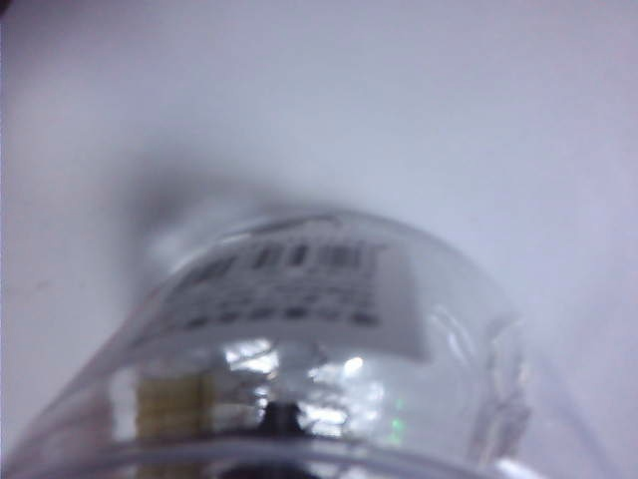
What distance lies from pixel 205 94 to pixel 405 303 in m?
0.062

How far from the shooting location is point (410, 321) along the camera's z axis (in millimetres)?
107

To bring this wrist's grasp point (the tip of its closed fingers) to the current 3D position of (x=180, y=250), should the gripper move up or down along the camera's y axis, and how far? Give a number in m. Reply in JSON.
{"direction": "up", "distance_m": 0.036}

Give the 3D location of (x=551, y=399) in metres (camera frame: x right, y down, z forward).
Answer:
(0.058, 0.041, 0.118)

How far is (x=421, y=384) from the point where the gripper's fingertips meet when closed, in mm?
37

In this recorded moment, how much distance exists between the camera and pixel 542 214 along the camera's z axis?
0.088 m

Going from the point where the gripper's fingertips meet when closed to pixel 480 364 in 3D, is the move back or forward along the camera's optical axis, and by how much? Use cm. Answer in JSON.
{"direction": "forward", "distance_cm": 1.9}

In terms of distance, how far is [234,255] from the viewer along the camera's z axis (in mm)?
104

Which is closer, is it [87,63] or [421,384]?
[87,63]

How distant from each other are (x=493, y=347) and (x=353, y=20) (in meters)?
0.083

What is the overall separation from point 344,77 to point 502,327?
7.2cm

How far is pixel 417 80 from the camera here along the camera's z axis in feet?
0.264

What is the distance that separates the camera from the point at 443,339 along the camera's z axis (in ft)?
0.360

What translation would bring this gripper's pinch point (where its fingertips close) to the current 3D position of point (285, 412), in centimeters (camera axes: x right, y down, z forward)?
(-0.1, 0.5, 1.9)

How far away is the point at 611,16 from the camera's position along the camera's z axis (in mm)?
74

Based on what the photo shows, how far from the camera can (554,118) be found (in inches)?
3.20

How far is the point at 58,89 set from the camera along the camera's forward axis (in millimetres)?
86

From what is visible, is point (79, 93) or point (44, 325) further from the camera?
point (44, 325)

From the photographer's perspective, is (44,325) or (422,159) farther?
(44,325)

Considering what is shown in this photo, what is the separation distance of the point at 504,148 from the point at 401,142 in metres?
0.019

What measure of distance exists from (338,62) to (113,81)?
4.2cm

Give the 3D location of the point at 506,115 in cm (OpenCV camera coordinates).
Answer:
(3.2, -2.3, 8.2)

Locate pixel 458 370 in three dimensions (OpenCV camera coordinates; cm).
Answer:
(3.2, 3.2, 11.3)

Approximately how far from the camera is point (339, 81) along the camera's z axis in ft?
0.268

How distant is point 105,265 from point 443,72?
0.080 metres
